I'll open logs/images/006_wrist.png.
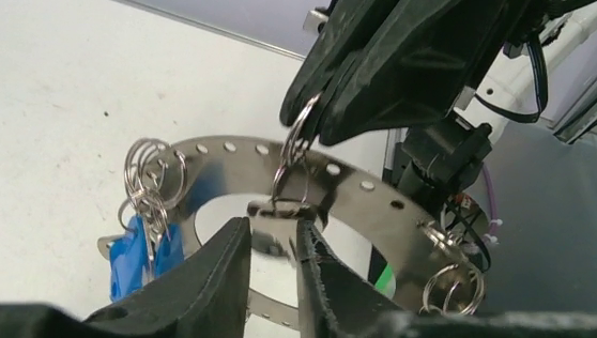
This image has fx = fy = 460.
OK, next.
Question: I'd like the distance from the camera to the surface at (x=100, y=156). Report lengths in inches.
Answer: 21.3 inches

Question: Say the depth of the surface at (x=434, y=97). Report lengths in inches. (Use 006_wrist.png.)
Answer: 6.9 inches

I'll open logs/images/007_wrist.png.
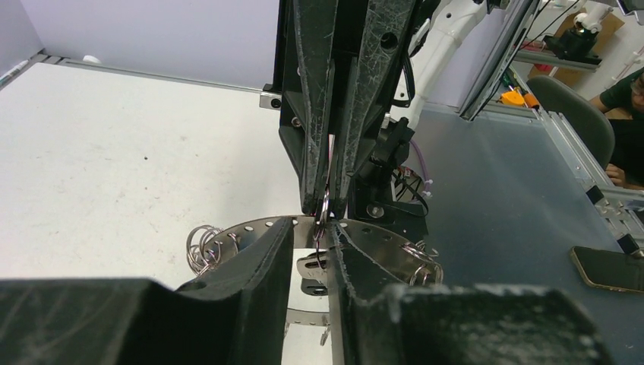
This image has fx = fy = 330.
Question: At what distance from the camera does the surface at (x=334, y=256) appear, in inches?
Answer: 3.9 inches

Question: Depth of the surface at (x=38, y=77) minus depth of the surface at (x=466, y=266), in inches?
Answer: 6.5 inches

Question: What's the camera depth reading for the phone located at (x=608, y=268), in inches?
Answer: 21.6 inches

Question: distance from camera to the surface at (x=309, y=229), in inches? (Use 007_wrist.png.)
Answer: 5.8 inches

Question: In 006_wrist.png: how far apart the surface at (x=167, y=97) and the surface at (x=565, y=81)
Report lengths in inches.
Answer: 24.7 inches

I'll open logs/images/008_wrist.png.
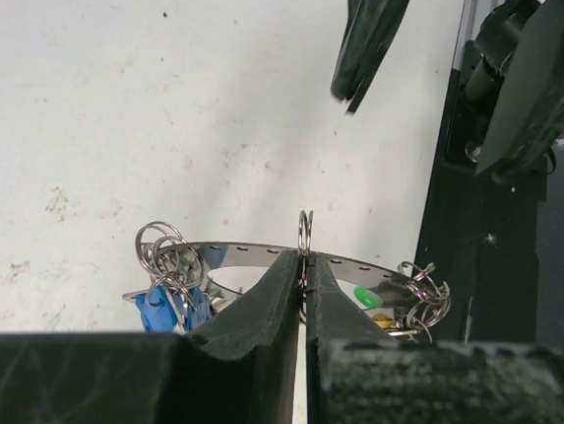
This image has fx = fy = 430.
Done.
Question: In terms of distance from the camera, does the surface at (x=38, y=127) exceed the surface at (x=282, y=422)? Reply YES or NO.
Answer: YES

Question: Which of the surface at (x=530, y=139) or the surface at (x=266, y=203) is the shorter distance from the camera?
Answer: The surface at (x=530, y=139)

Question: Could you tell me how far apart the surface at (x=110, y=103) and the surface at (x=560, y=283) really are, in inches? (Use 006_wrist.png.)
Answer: 24.2 inches

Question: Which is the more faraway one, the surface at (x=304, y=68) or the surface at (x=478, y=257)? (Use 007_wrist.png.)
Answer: The surface at (x=478, y=257)

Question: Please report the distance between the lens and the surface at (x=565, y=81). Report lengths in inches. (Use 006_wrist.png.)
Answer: 29.9 inches

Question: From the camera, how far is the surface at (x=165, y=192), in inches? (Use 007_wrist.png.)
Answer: 21.2 inches

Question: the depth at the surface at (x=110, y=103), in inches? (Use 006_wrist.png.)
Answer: 23.6 inches

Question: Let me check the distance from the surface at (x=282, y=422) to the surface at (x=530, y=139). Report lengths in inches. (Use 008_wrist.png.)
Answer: 3.4 inches

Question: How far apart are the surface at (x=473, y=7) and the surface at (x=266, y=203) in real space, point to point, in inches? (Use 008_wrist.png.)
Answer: 17.3 inches

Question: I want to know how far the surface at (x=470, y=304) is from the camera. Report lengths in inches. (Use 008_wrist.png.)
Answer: 16.1 inches

